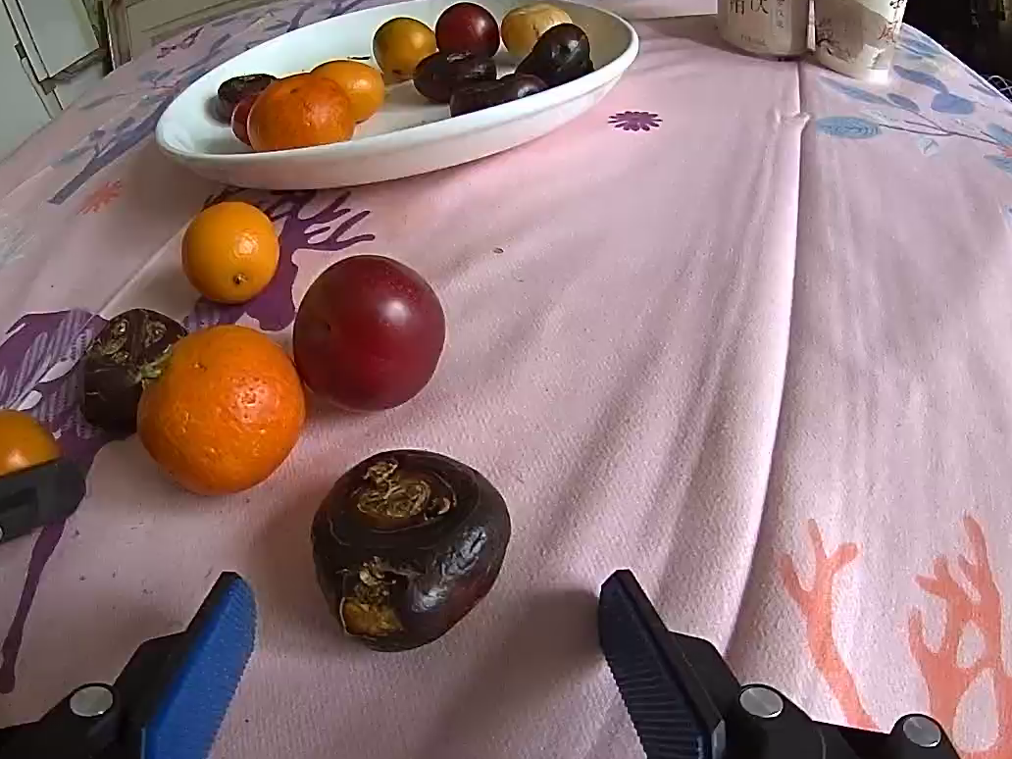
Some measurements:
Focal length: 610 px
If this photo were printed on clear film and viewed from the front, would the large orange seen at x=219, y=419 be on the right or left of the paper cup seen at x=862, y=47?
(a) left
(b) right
(a)
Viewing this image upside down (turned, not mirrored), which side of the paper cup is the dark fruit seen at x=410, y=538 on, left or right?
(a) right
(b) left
(a)
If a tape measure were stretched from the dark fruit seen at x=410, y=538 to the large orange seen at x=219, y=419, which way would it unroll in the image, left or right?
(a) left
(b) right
(a)
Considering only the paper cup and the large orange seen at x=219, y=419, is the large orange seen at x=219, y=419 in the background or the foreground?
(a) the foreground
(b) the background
(a)
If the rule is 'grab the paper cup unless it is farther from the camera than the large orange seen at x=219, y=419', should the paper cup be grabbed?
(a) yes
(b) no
(b)
